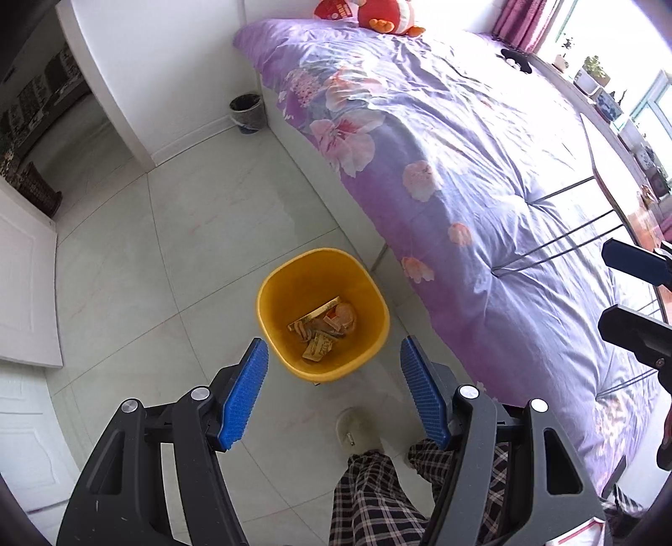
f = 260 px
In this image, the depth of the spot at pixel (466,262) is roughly 14.8 in.
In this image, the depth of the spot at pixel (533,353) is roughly 12.7 in.
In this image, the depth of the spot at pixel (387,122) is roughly 17.4 in.
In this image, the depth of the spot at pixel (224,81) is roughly 31.9 in.
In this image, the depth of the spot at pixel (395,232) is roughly 18.1 in.
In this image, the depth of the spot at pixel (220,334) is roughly 30.1 in.
